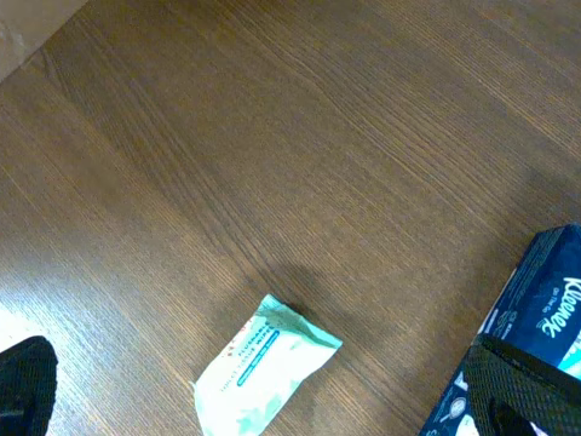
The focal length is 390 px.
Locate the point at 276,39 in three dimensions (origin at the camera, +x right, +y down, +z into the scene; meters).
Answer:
(-0.014, -0.179, 0.393)

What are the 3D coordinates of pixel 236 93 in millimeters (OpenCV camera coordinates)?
(-53, -121, 383)

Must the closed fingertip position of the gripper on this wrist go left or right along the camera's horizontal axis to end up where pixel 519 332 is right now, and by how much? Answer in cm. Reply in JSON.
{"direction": "right", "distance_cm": 16.2}

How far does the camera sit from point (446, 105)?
0.366 metres

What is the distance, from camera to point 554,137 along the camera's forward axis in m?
0.352

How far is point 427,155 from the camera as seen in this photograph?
35.7cm

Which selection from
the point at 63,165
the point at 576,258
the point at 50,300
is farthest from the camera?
the point at 63,165

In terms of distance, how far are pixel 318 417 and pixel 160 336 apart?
0.151 metres

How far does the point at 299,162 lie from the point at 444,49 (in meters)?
0.177

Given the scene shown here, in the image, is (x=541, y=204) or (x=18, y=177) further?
(x=18, y=177)

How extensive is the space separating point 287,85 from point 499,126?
197mm

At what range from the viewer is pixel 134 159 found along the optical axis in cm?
37.7

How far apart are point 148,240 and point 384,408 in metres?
0.249

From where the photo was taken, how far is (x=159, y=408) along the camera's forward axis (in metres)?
0.328

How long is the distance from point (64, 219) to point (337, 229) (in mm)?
259

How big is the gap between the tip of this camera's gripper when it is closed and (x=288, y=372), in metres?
0.211

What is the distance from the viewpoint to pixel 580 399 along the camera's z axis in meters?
0.062

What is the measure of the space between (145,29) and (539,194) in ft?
1.351

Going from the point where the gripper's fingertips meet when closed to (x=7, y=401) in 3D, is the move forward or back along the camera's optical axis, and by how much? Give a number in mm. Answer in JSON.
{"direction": "back", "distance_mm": 30}

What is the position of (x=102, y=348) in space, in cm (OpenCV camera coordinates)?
(-16.8, 11.6, 34.1)

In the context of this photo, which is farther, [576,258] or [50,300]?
[50,300]

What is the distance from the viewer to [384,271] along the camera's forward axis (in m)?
0.339

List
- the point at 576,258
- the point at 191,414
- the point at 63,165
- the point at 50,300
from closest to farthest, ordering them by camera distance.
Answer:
the point at 576,258 → the point at 191,414 → the point at 50,300 → the point at 63,165

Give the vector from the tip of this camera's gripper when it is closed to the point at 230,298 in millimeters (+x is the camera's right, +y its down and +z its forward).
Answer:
(-48, 37, 248)

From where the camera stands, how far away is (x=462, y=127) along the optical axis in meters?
0.360

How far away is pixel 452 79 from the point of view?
371mm
